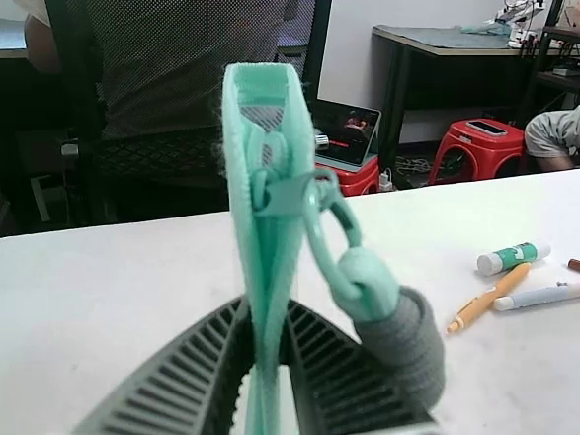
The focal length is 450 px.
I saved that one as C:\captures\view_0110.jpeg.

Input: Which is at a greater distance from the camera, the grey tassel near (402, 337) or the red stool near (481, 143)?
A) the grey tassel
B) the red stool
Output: B
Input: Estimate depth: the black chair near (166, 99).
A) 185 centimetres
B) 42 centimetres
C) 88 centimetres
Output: C
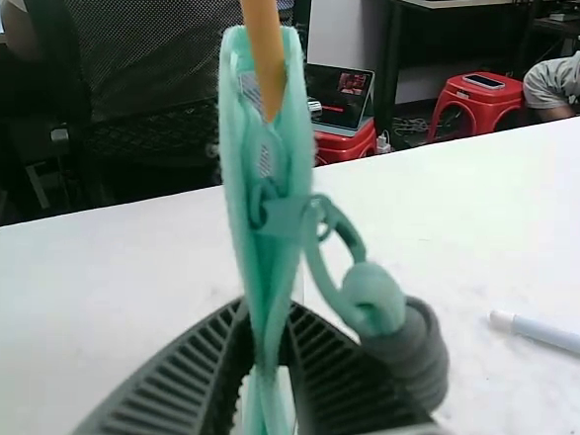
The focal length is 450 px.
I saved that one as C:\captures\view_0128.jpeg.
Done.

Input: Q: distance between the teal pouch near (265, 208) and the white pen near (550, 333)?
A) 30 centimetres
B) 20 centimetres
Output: A
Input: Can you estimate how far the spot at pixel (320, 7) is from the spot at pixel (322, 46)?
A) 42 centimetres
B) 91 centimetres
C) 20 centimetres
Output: C
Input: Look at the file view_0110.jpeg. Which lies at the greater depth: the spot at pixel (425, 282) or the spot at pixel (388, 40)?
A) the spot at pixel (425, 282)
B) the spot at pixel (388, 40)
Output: B
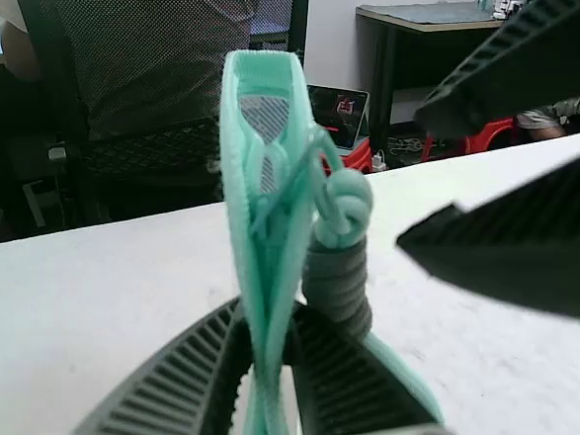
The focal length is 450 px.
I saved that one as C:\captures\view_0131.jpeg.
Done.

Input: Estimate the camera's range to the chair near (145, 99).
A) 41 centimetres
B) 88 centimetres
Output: B
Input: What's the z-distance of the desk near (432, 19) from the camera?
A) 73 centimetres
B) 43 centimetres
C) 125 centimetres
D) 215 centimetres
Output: D
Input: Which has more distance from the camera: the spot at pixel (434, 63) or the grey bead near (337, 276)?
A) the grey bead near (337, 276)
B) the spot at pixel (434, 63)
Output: B
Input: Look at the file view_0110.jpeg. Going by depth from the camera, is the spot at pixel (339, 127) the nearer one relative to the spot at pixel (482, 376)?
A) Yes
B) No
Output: B
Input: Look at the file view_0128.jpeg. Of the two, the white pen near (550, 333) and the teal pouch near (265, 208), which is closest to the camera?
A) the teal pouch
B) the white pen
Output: A
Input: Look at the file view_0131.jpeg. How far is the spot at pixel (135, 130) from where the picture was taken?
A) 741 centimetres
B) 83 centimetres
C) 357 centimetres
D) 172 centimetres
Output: B
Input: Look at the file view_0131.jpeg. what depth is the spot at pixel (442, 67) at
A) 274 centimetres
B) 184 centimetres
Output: A
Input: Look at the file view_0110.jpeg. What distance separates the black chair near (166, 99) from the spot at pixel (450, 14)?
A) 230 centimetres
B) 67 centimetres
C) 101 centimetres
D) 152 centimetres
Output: A
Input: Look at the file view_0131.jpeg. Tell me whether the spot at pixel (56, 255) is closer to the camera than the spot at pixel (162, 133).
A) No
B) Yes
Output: B
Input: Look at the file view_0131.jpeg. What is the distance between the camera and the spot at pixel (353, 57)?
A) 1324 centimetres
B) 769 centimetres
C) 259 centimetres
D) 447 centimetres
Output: C
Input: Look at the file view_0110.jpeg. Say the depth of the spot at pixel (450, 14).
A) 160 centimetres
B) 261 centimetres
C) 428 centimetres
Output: B
